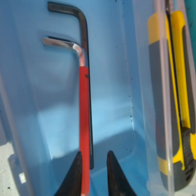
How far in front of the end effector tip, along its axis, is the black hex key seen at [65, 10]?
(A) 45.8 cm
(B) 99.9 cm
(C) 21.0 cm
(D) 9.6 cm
(D)
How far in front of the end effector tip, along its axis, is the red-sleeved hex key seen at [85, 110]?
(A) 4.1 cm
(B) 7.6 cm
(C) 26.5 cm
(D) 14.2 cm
(A)
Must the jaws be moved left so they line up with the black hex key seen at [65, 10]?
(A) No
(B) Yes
(B)
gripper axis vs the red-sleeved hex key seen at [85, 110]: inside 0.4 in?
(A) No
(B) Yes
(A)
